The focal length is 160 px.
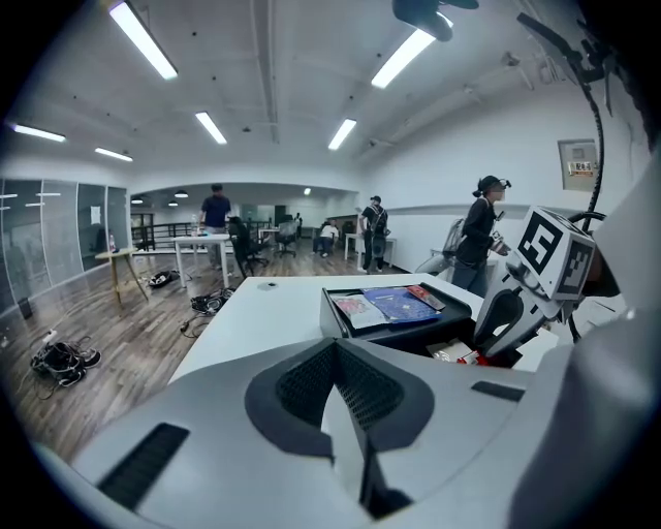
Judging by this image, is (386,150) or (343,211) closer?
(386,150)

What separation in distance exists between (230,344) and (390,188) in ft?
12.980

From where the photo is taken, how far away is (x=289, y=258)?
398.2cm

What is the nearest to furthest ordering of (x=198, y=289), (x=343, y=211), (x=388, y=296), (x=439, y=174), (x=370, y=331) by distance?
1. (x=370, y=331)
2. (x=388, y=296)
3. (x=198, y=289)
4. (x=439, y=174)
5. (x=343, y=211)

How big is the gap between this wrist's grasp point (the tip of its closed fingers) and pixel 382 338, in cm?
8.6

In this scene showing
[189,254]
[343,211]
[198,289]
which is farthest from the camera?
[343,211]

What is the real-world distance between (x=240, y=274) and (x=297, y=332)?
2.795 metres

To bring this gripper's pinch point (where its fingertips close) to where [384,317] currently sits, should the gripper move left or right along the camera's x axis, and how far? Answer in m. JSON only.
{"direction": "right", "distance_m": 0.062}

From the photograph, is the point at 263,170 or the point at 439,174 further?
the point at 263,170

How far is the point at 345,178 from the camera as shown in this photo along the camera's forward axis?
4.234m

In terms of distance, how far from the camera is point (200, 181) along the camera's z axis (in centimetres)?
303.0

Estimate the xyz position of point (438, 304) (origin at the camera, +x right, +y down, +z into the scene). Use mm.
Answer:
(182, 72, 233)

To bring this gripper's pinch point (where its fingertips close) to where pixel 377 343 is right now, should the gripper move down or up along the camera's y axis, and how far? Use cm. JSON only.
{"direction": "down", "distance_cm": 4.1}

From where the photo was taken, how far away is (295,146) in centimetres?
349.7

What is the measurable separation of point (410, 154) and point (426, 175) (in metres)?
0.664

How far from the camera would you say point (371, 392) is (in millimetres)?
64

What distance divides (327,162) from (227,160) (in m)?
2.656

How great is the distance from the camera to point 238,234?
2.123m

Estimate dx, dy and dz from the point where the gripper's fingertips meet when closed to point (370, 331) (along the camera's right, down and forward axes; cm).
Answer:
(3.9, 3.1, 7.0)

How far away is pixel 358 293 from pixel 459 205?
2.622 meters

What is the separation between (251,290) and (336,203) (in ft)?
16.756

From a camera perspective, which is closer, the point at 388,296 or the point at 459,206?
the point at 388,296

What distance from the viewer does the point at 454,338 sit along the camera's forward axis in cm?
22.0

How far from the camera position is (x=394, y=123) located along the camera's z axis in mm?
2392

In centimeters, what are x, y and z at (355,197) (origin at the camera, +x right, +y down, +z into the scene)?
(74.9, -204.2, 471.0)

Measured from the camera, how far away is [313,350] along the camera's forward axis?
8.7 centimetres

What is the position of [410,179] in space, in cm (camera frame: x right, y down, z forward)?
(157.3, -166.8, 272.9)
